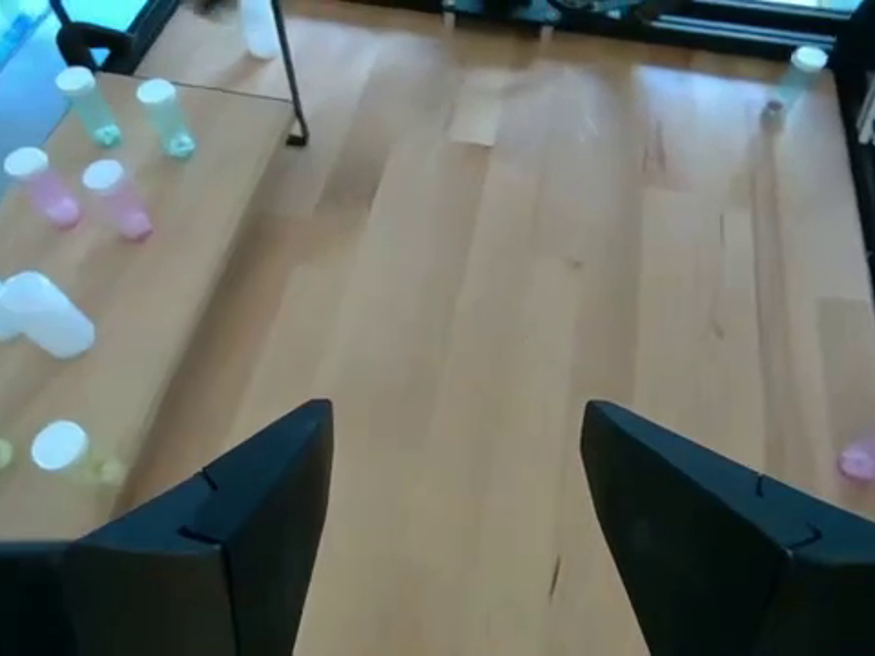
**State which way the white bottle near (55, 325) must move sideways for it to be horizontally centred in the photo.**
right

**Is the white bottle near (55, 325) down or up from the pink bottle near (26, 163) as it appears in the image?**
down

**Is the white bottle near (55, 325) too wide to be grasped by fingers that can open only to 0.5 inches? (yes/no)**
yes

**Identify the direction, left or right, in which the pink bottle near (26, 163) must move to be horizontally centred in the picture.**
right

